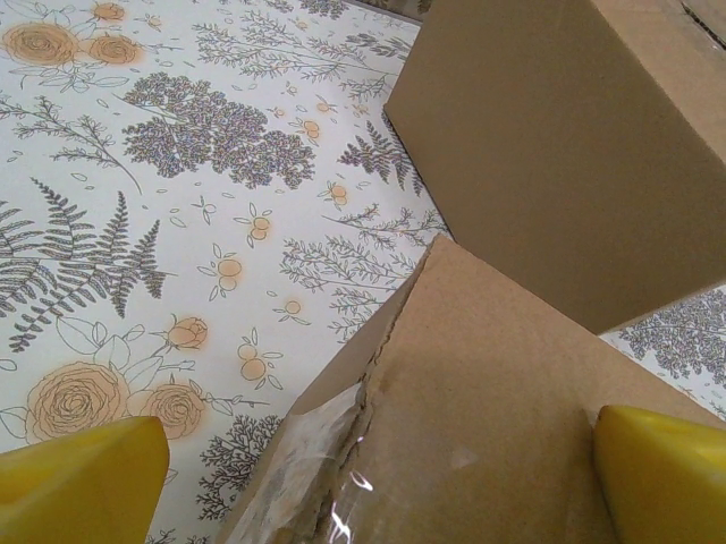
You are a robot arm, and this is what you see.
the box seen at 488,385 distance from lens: 0.094 m.
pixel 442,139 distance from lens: 0.308 m.
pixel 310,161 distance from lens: 0.296 m.
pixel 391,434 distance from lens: 0.080 m.
